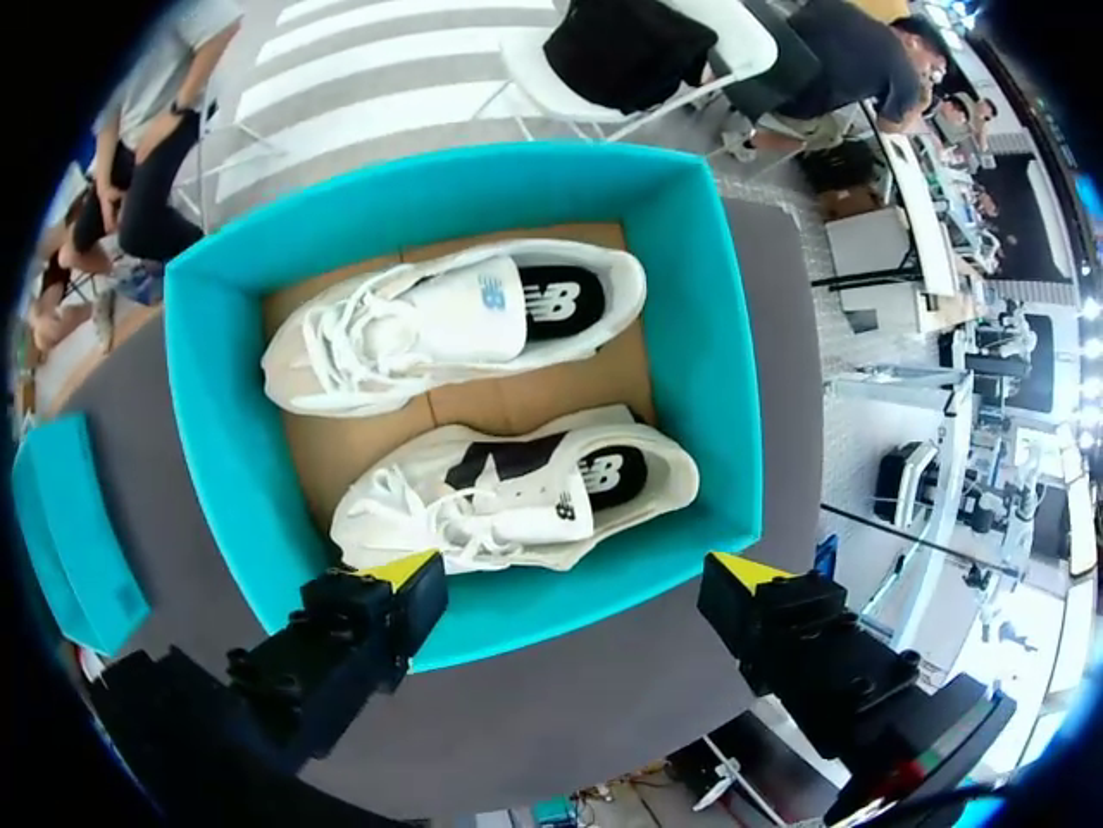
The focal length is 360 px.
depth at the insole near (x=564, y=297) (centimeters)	27
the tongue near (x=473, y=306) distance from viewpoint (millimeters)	201
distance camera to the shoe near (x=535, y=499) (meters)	0.23
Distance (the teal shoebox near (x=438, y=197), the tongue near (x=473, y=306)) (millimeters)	83
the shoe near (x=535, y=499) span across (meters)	0.09
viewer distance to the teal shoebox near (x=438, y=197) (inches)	7
